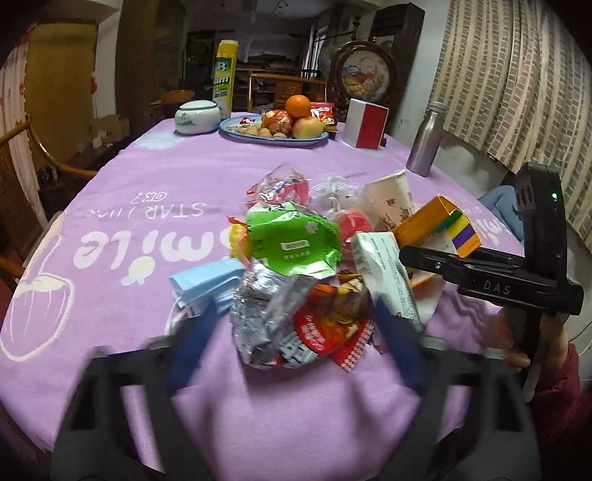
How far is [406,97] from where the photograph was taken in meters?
1.506

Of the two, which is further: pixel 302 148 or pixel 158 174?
pixel 302 148

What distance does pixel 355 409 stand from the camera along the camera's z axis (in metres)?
0.125

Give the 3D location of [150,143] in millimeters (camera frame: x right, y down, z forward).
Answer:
(-374, -240, 459)

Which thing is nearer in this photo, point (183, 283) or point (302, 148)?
point (183, 283)

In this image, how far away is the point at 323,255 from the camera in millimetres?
205

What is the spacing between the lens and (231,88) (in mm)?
575

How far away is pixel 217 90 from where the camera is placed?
1.836ft

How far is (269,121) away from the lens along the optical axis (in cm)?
53.2

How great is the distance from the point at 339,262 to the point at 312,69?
12.371 feet

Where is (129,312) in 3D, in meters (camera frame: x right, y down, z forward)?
(-0.146, 0.066, 0.152)

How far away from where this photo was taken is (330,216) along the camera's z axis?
0.924 ft

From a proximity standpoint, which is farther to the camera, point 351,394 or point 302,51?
point 302,51

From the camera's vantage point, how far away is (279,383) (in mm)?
137

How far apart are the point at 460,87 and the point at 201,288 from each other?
1.671 metres

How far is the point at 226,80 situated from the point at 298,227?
2.024 ft

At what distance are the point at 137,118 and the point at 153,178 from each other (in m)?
2.127

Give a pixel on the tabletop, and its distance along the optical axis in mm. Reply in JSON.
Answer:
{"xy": [148, 177], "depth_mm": 327}
